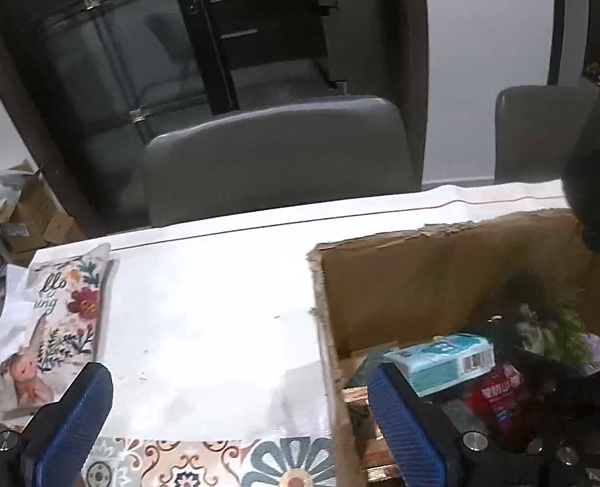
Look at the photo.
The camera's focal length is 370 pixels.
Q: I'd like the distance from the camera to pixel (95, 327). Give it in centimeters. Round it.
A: 35
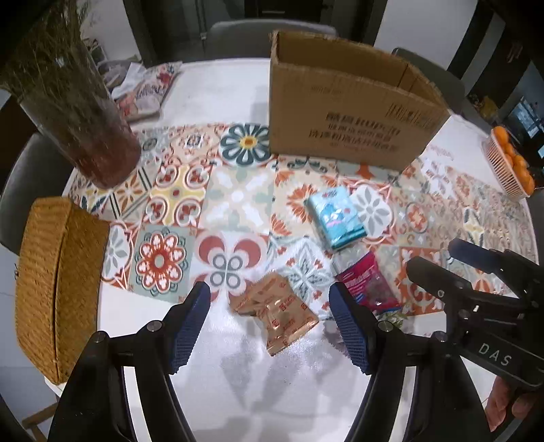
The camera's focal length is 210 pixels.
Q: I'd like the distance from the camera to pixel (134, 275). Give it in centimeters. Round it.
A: 24
